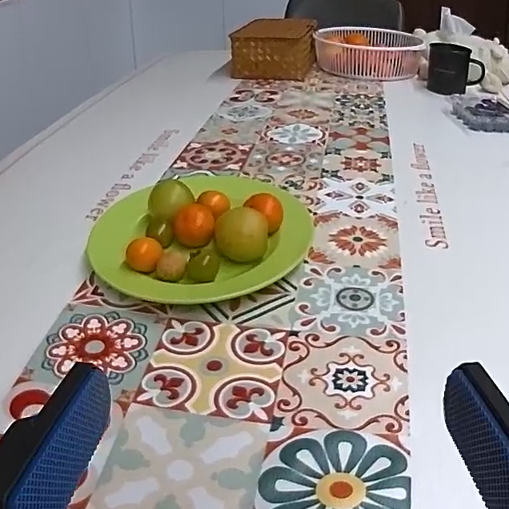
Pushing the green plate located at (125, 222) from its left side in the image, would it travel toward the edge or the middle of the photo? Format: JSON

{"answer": "the middle"}

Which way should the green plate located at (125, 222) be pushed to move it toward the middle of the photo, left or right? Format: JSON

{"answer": "right"}

